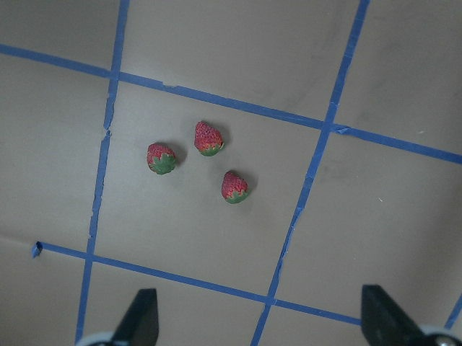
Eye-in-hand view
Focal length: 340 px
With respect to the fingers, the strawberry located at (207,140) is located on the left.
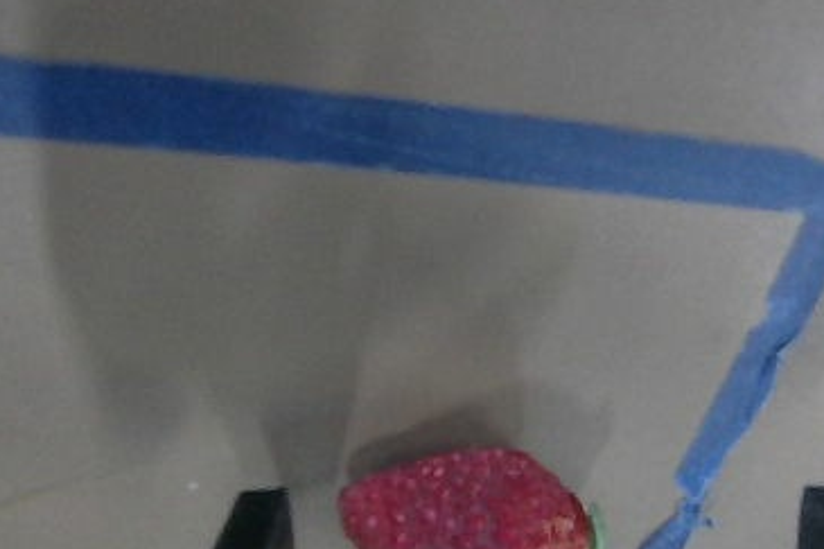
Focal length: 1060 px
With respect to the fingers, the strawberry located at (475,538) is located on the left.
